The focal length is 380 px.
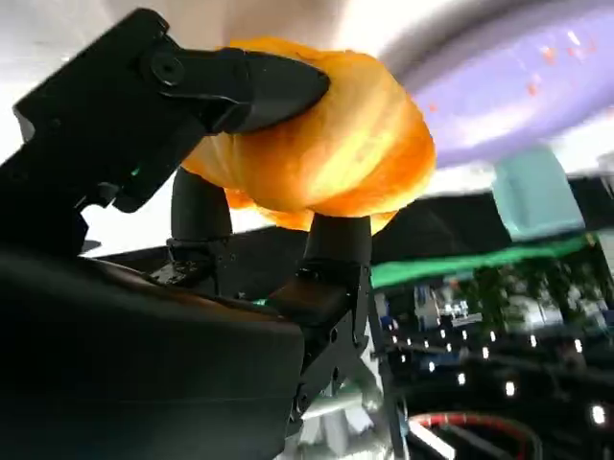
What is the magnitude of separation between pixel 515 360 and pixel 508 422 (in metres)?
0.674

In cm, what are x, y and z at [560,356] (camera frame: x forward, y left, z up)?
(401.4, -273.2, -132.5)

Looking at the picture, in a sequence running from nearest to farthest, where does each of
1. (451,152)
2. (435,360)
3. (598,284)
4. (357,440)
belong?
(451,152) < (357,440) < (598,284) < (435,360)

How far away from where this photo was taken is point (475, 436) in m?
4.254

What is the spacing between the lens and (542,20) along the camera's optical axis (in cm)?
16.2

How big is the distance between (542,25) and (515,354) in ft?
16.311

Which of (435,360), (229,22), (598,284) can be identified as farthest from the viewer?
(435,360)

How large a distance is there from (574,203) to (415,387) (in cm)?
512.2

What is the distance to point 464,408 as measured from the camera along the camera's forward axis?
179.58 inches

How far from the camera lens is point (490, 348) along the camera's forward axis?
176.22 inches

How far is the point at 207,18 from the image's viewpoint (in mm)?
147

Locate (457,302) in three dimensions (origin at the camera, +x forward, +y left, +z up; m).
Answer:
(4.101, -1.636, -0.754)

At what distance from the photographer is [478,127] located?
1.009 ft

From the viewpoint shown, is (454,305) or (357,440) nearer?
(357,440)

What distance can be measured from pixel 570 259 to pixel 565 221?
12.114ft

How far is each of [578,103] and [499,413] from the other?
16.402 feet

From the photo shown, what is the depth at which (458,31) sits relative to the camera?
0.613 feet

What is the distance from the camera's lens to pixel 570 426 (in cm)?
378.9

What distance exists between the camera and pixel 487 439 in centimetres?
415.1

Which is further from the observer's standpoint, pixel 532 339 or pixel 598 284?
pixel 532 339

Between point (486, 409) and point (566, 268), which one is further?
point (486, 409)

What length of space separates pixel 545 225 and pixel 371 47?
335mm

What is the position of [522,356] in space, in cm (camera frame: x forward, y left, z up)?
(426.6, -245.9, -140.6)
